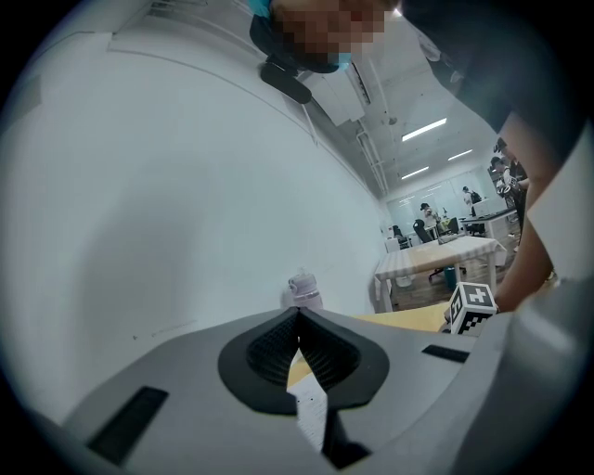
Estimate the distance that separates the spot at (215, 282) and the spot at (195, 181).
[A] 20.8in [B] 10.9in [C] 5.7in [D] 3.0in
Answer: B
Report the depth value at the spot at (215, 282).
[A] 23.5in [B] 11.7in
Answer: B
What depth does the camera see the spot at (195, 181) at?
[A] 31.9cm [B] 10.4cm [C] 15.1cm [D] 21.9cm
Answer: A
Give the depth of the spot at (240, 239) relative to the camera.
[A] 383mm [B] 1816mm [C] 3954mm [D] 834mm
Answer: A
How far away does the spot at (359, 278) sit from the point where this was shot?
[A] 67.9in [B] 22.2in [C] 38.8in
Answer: C
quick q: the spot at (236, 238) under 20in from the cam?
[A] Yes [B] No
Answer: A
